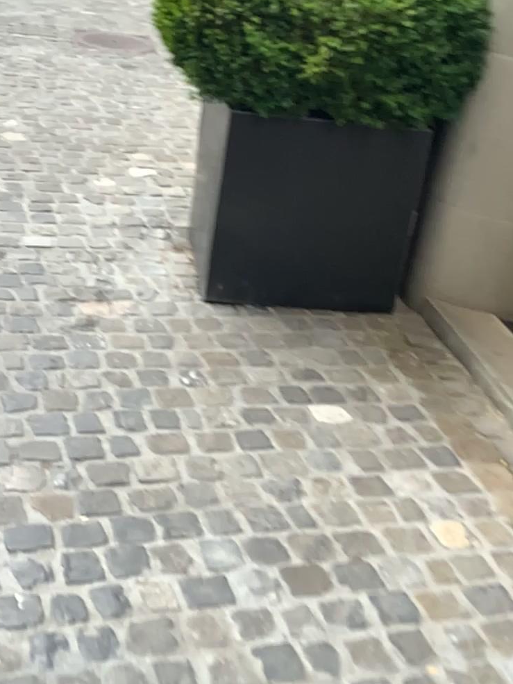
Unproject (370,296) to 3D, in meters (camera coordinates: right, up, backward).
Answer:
(0.35, 0.14, -3.41)

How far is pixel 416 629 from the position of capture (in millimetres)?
2087

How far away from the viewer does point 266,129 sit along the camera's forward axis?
319cm

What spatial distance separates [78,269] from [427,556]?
1.56m

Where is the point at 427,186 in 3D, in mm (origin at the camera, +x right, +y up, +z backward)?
(522, 474, -3364)

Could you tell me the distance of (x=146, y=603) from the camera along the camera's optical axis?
2052mm

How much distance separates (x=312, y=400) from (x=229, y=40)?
1009 millimetres

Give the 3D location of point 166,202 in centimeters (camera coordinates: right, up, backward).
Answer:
(-33, 52, -407)

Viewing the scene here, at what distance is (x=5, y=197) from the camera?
3881mm

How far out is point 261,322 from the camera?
3.28m

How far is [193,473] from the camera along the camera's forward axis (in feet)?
8.15

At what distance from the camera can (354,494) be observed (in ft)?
8.18

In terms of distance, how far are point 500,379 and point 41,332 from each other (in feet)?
4.13

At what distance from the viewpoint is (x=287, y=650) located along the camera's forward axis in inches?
78.3

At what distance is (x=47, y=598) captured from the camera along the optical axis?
2.02 m
